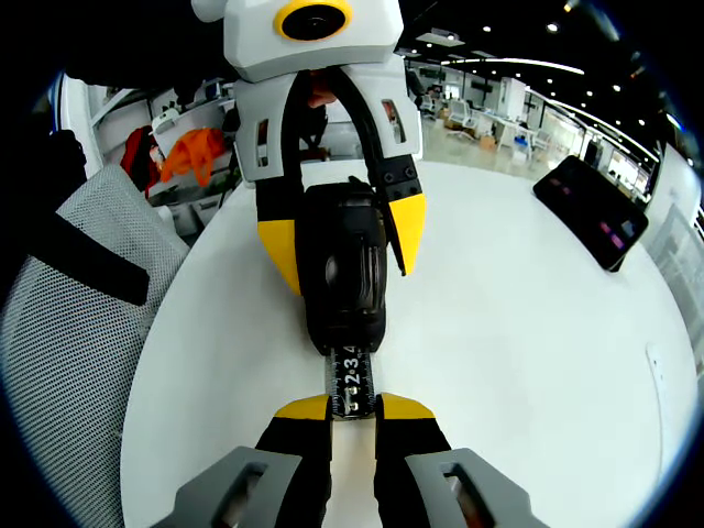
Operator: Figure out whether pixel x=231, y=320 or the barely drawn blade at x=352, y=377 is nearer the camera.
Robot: The barely drawn blade at x=352, y=377
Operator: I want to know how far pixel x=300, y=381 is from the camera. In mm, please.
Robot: 139 mm
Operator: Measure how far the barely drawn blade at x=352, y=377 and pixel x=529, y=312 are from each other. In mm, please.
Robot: 164 mm
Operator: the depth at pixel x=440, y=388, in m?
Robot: 0.131 m
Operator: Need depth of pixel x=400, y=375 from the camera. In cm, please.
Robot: 14.0 cm
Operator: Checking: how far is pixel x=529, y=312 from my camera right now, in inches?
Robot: 6.4 in
